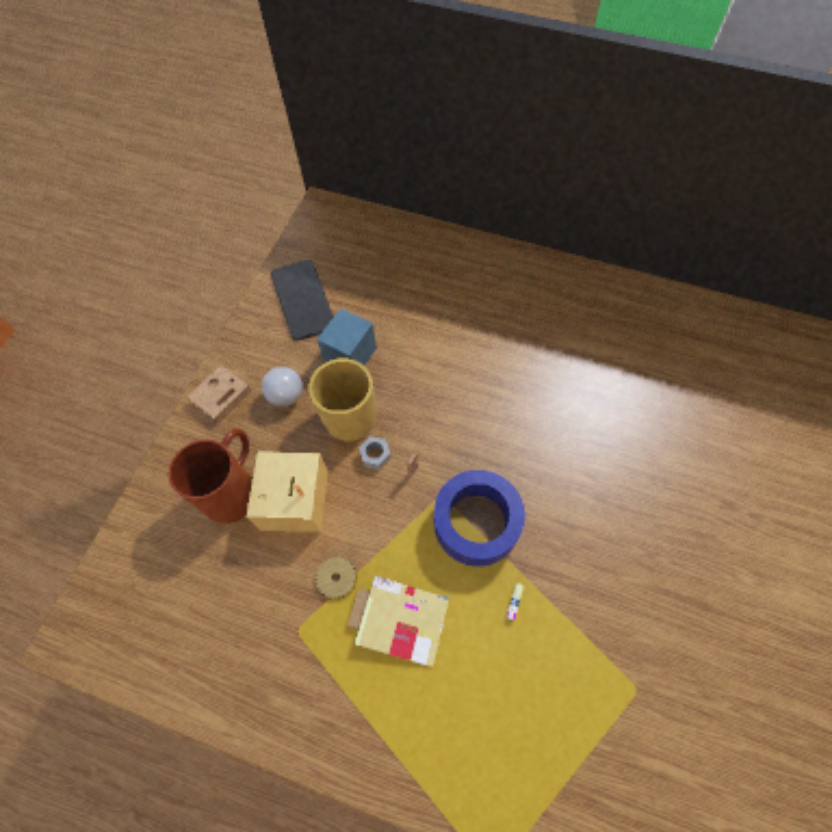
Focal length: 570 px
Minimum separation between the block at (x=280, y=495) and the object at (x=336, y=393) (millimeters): 46
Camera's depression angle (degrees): 64
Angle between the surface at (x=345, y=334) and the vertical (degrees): 89
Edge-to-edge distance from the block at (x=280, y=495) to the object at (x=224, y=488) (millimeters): 12
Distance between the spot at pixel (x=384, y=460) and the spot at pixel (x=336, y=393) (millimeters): 125
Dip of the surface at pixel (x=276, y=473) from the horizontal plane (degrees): 0
